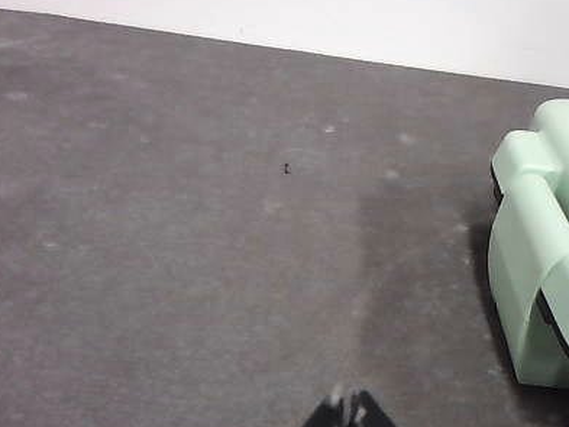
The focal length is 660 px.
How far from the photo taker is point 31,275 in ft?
1.088

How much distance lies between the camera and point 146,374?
28.1 centimetres

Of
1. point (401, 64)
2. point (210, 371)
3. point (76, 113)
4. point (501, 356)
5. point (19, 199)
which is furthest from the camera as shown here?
point (401, 64)

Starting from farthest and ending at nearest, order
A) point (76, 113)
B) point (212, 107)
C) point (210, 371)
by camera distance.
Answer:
point (212, 107)
point (76, 113)
point (210, 371)

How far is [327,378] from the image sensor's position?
28.6 cm

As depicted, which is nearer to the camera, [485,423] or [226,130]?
[485,423]

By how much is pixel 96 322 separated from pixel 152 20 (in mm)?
463

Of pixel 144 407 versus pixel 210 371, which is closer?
pixel 144 407

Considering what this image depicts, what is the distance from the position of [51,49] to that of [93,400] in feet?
1.414

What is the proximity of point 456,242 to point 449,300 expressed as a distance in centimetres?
6.1

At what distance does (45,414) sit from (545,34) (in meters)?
0.609

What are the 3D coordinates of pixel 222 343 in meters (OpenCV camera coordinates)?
(-0.028, 0.060, 0.301)

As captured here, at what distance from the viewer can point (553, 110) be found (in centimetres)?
36.0

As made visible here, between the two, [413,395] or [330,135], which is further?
[330,135]

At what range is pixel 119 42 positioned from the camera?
655 mm

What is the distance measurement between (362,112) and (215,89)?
0.127 metres

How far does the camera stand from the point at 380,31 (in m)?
0.686

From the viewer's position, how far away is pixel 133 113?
0.512 meters

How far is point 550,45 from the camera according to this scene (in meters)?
0.678

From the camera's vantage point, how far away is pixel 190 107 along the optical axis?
0.535 metres

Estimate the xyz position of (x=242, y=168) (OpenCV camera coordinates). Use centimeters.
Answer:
(-2.8, -3.0, 45.3)

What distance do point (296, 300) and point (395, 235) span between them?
0.307ft

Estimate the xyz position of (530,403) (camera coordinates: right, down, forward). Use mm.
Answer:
(110, 85, 282)
